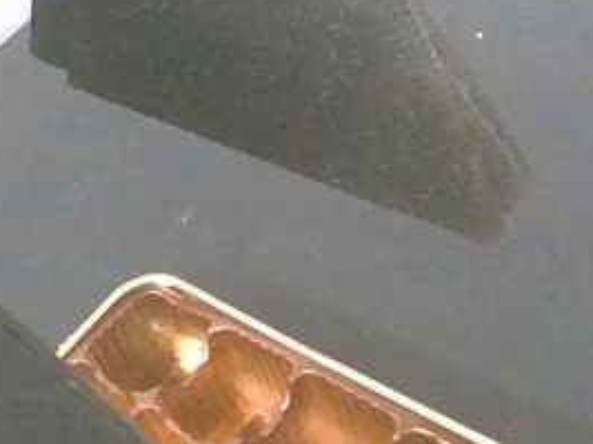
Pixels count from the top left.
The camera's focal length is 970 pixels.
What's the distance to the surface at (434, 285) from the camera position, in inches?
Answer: 16.6 inches, roughly.
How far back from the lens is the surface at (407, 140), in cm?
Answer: I'd say 12.9 centimetres.
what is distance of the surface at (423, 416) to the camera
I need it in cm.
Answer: 31.1 centimetres from the camera.
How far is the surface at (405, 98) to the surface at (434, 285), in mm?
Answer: Best guess: 302 millimetres.
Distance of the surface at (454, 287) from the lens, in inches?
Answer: 16.4 inches, roughly.
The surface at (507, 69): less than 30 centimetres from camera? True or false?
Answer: false
